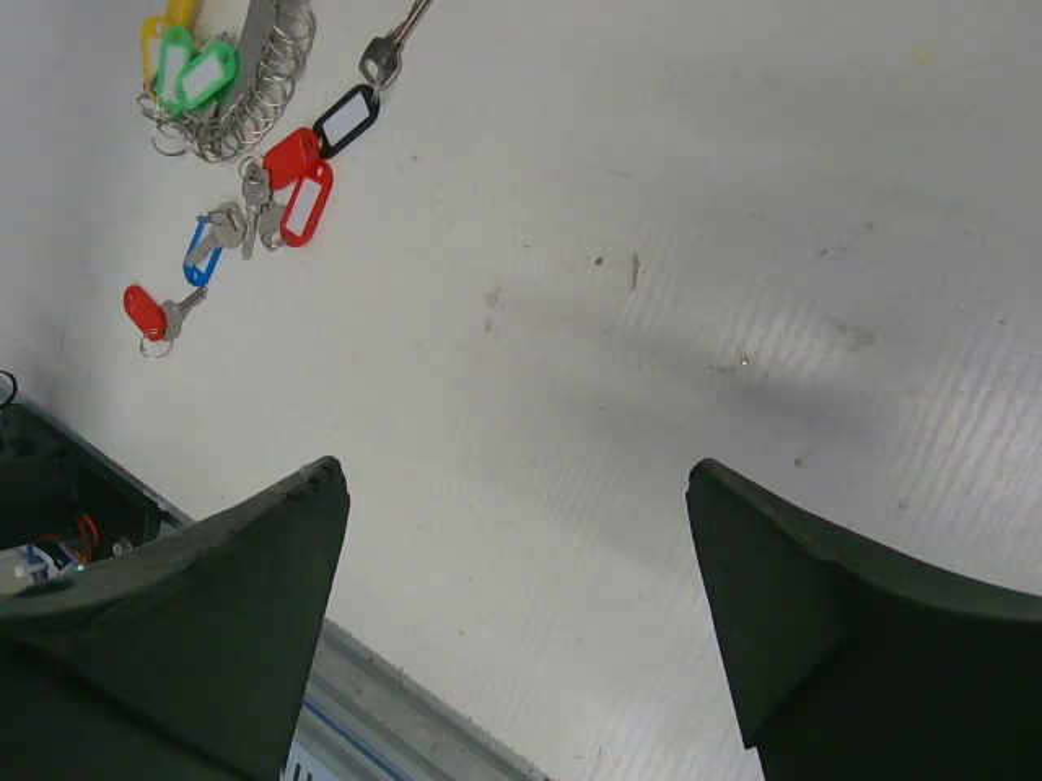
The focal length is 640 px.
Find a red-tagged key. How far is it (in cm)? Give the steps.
Position in the image: (313, 191)
Opposite edges: (290, 244), (324, 163)
Span in the image = sqrt((324 - 290)**2 + (244 - 163)**2) = 88 px
True span ~ 4.7 cm
Distance from the camera = focal length * true span / span in the image = 640 * 4.7 / 88 = 34.2 cm
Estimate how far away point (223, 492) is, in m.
0.39
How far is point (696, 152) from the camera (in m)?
0.24
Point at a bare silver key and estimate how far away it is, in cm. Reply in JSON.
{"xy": [175, 313], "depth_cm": 40.0}
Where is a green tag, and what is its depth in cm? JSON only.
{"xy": [215, 65], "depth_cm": 35.5}
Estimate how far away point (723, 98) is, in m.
0.24
